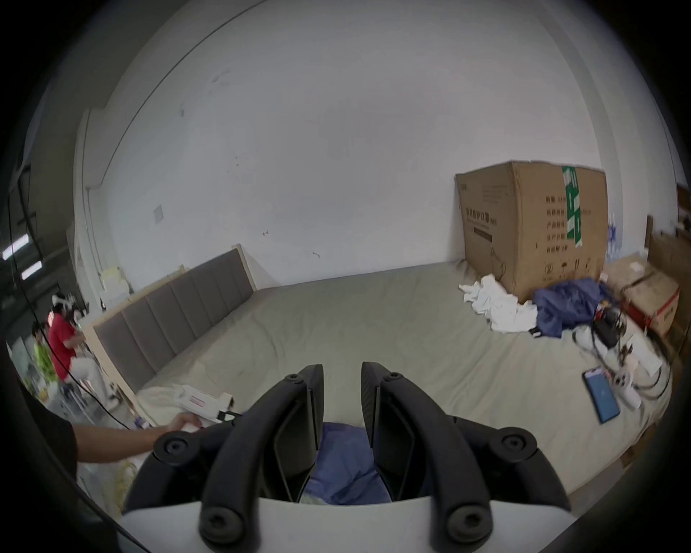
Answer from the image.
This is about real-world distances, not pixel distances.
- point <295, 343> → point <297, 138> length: 1144 millimetres
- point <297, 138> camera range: 1045 millimetres
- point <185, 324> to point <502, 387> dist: 1336 millimetres
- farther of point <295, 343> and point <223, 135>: point <223, 135>
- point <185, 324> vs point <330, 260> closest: point <185, 324>
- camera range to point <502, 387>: 331 millimetres
